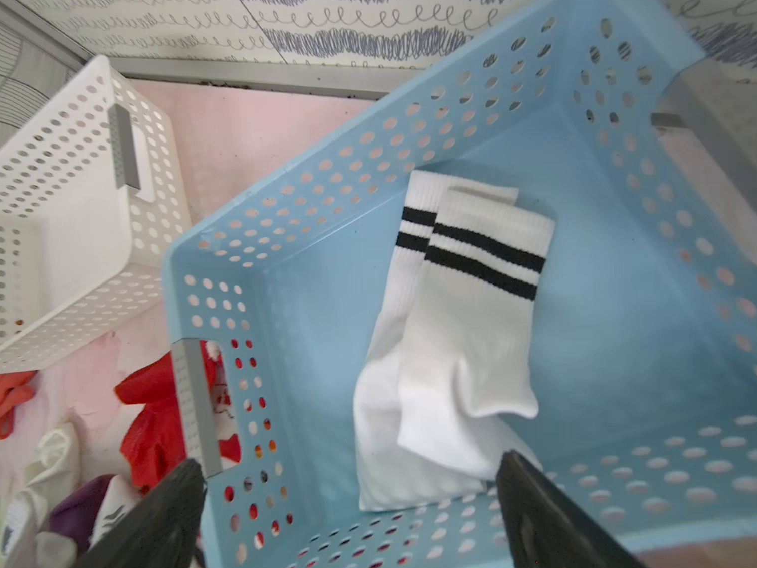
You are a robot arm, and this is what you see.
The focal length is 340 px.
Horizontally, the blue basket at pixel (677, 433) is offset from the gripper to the right.
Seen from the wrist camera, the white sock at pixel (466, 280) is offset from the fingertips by 0.075 meters to the right.
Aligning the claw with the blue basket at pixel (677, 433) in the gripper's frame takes 0.163 meters to the right and 0.048 meters down.
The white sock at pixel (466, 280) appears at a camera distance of 0.216 meters.
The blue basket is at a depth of 0.166 meters.
